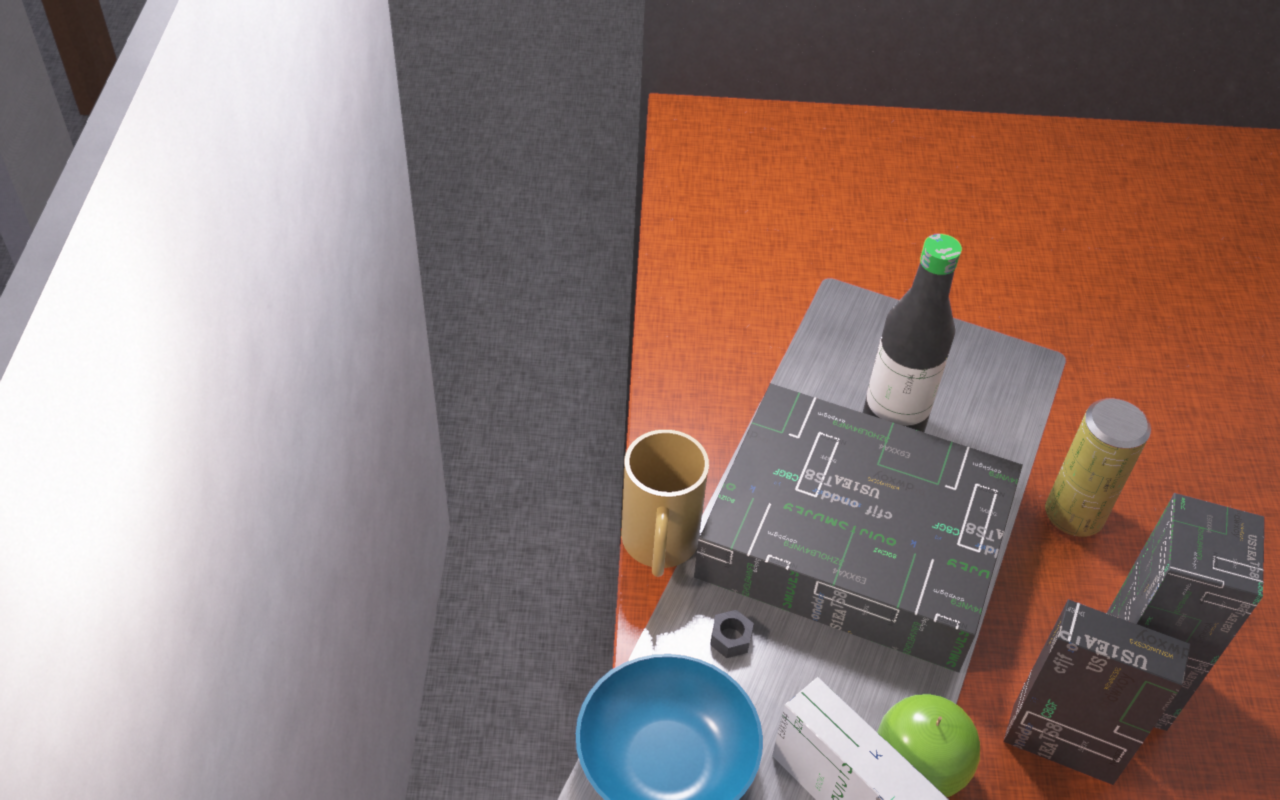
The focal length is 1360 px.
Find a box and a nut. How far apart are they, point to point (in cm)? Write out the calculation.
Box: pixel (860, 525), depth ≈ 112.4 cm
Nut: pixel (731, 623), depth ≈ 111.9 cm
Offset across the image ≈ 13.4 cm
Depth offset = 112.4 − 111.9 = 0.5 cm
Distance = √(offset across the image² + depth offset²) = √(13.4² + 0.5²) = 13.4 cm
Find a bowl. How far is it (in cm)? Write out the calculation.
Position in the image: (669, 732)
Opposite edges: (577, 726), (760, 726)
Size in the image = 760 − 577 = 183 px
Real size ≈ 13.9 cm
Distance from the camera = focal length × real size / size in the image = 1360 × 13.9 / 183 = 103.3 cm
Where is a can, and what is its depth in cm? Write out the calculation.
Position in the image: (1097, 466)
Opposite edges: (1068, 453), (1125, 481)
Size in the image = √((1125 − 1068)² + (481 − 453)²) = 64 px
Real size ≈ 5.1 cm
Distance from the camera = focal length × real size / size in the image = 1360 × 5.1 / 64 = 108.4 cm
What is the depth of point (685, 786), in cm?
102.9
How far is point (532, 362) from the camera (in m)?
2.571
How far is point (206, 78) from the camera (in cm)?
93.4
